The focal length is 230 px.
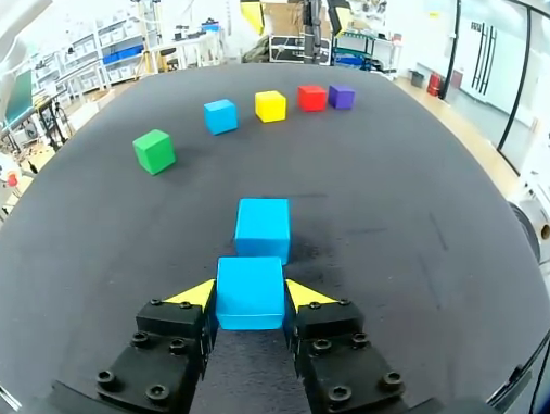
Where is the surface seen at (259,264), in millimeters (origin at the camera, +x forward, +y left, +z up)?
(103, 7, -26)

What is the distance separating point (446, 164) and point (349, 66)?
13.119ft

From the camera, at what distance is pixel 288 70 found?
45.9cm

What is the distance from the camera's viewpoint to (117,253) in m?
0.138

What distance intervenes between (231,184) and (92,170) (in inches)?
7.04

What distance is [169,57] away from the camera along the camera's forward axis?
9.709 ft

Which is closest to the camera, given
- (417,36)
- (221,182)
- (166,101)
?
(221,182)

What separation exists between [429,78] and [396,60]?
76.2 cm

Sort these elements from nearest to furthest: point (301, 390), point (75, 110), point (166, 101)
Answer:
point (301, 390) < point (166, 101) < point (75, 110)

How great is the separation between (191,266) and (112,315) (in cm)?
6.6

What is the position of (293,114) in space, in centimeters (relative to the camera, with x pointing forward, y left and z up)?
(28.9, -2.6, 12.3)

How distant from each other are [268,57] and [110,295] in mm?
4194

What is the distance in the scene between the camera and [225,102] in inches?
9.56

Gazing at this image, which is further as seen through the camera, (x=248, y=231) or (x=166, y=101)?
(x=166, y=101)

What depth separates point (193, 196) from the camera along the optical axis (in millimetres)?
181

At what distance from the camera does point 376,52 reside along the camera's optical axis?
333.8 cm

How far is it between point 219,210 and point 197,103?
23.1 centimetres

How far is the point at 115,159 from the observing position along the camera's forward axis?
0.218 m

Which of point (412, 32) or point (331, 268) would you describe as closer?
point (331, 268)

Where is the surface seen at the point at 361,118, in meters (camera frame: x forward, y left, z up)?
(0.293, -0.125, 0.123)

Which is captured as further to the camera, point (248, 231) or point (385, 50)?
point (385, 50)

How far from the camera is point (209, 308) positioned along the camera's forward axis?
85 mm

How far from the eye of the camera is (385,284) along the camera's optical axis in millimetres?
132
